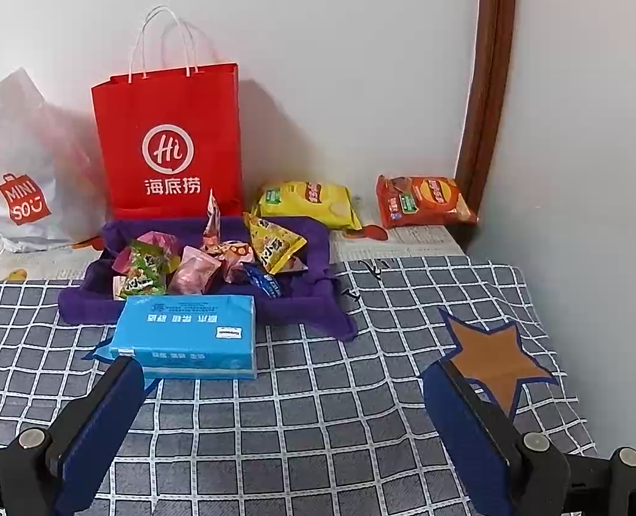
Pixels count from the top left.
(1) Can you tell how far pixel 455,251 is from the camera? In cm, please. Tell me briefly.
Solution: The depth of pixel 455,251 is 63.4 centimetres.
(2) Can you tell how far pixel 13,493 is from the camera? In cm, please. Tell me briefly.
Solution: The depth of pixel 13,493 is 4.4 centimetres.
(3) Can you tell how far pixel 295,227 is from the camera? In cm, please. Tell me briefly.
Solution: The depth of pixel 295,227 is 60.8 centimetres.
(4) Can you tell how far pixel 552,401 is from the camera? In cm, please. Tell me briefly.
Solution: The depth of pixel 552,401 is 37.2 centimetres.
